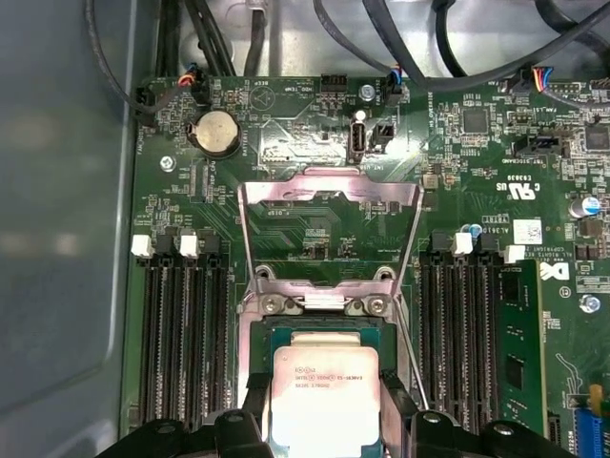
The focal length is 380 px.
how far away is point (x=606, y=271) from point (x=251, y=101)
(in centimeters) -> 18.3 centimeters
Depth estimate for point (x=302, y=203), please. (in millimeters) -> 176 millimeters
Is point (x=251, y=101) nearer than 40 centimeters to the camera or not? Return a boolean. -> True
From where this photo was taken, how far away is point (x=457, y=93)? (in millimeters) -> 182 millimeters
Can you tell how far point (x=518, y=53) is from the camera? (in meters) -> 0.197 meters
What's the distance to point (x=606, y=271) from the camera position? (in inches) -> 6.7 inches
